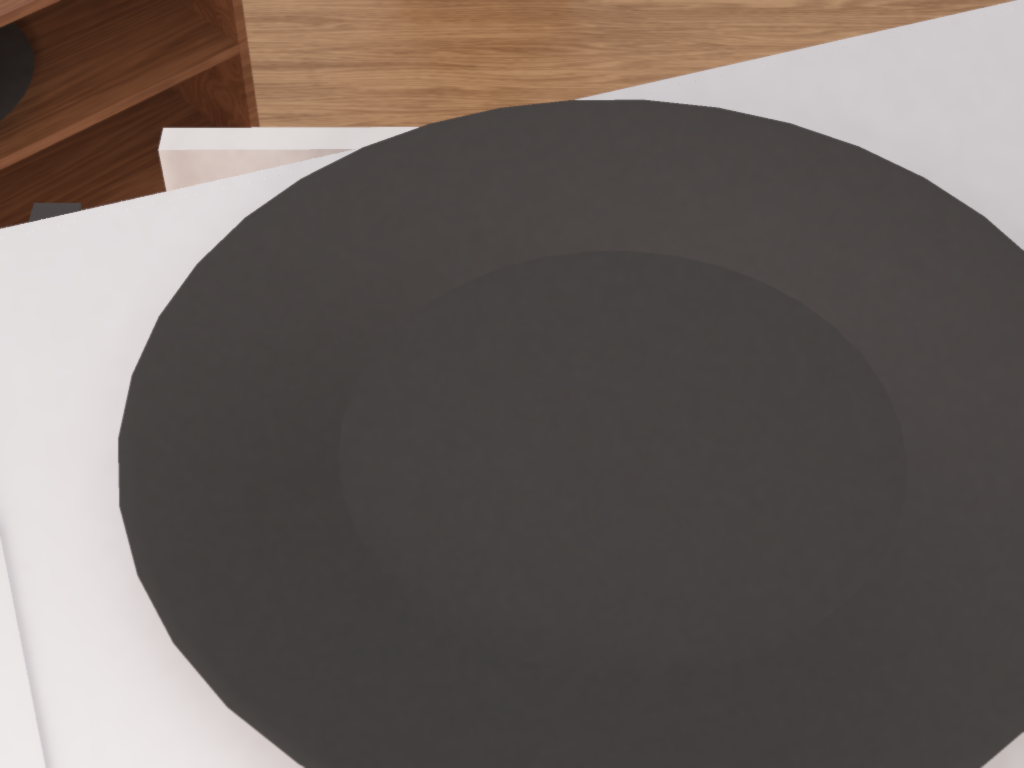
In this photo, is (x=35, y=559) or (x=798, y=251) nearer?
(x=35, y=559)

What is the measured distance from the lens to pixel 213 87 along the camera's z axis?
1.82 meters

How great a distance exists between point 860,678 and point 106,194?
151.1cm

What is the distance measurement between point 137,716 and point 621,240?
7.34 inches

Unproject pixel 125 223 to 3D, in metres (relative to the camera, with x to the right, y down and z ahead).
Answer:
(-0.109, -0.045, 0.501)

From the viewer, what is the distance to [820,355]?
1.501ft

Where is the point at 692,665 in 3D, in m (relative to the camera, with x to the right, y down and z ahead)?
(0.040, 0.062, 0.392)

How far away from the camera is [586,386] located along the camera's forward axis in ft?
1.48

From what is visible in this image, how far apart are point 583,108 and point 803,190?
0.07 meters

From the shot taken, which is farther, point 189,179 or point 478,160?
point 189,179

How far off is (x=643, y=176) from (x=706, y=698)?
0.557 feet

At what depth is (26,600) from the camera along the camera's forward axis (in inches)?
16.17

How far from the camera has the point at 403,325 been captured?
1.530ft

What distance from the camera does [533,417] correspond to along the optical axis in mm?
443

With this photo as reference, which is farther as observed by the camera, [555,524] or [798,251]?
[798,251]

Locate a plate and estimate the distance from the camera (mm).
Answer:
[595, 453], 435 mm

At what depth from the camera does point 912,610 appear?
1.299 ft

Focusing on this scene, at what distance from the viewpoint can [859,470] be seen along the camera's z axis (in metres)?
0.43
